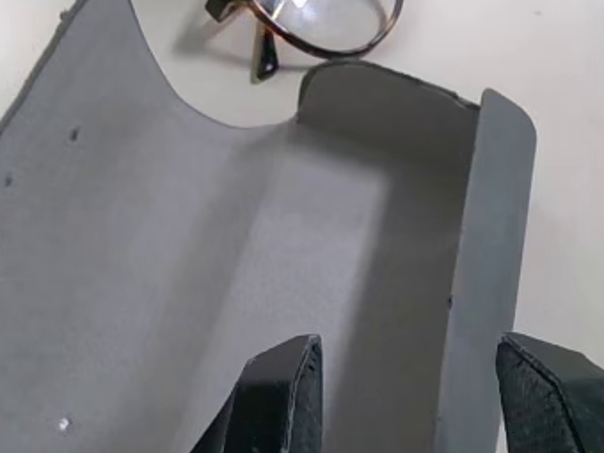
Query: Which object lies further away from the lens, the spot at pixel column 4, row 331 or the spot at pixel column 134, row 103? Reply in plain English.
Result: The spot at pixel column 134, row 103 is the farther one.
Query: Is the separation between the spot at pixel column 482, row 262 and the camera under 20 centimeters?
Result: yes
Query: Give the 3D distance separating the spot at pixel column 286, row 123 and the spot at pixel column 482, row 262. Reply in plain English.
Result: Estimated: 7.5 centimeters.
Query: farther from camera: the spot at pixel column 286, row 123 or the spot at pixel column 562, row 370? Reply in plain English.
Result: That's the spot at pixel column 286, row 123.
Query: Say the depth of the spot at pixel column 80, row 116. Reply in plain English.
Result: The depth is 15.8 centimeters.
